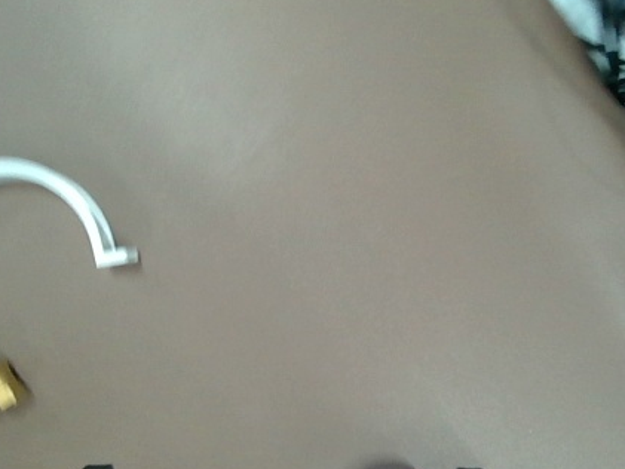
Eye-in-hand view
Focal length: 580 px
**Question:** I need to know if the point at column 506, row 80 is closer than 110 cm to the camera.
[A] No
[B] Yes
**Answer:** [B]

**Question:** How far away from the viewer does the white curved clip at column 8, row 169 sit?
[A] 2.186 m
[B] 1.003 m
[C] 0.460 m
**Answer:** [C]

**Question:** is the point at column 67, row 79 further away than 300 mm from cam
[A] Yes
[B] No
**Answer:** [A]

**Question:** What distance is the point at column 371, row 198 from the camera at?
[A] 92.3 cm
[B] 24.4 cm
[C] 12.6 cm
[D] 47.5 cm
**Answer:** [D]

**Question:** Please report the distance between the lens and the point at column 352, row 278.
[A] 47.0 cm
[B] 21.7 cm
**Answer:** [A]

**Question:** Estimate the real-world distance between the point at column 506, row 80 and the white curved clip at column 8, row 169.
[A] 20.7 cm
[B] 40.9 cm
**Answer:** [B]

